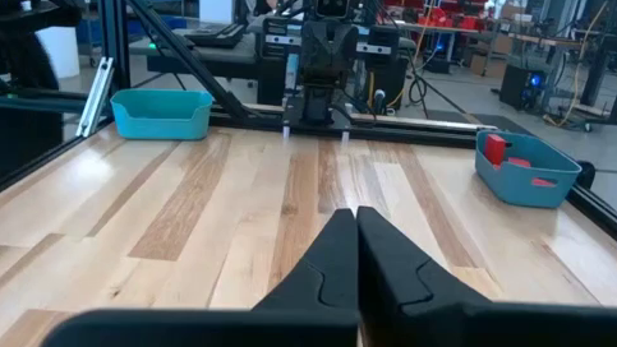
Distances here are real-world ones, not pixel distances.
distance the point at x=566, y=10 to the point at x=190, y=262 - 4.8m
the point at x=79, y=50 z distance from camera - 4.4m
nearer item, the point at x=576, y=110 vs the point at x=360, y=226 - The point at x=360, y=226
